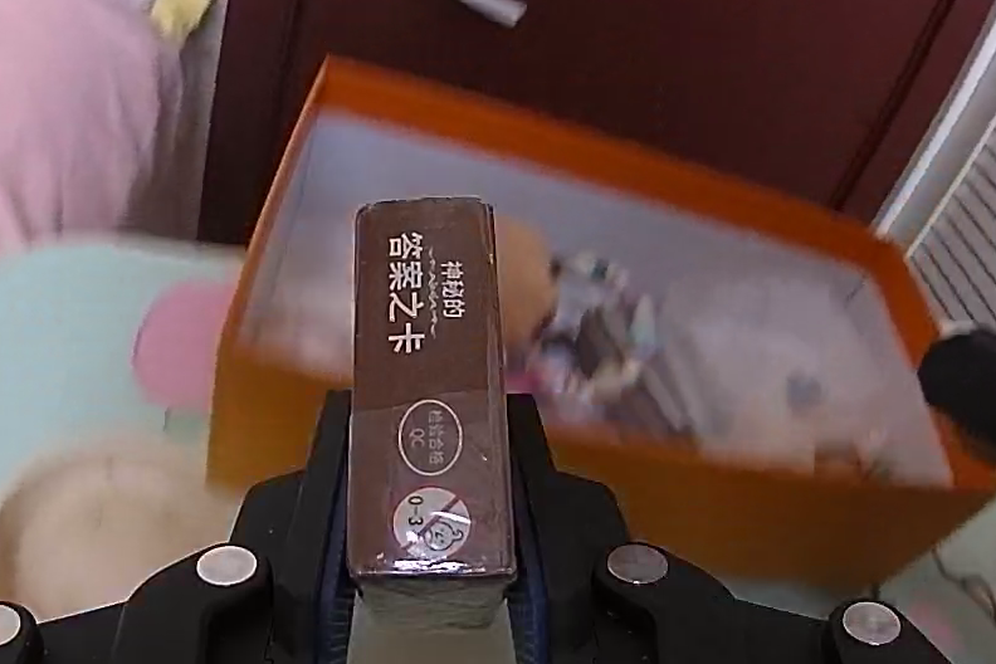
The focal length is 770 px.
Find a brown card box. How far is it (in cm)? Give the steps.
Location: (428, 374)
Edge pixels: (352, 411), (506, 411)
Span in the image = 506 − 352 = 154 px
Physical span ≈ 1.9 cm
Distance = focal length × physical span / span in the image = 770 × 1.9 / 154 = 9.5 cm
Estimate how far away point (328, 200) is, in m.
0.238
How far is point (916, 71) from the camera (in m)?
0.750
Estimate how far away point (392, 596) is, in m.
0.088
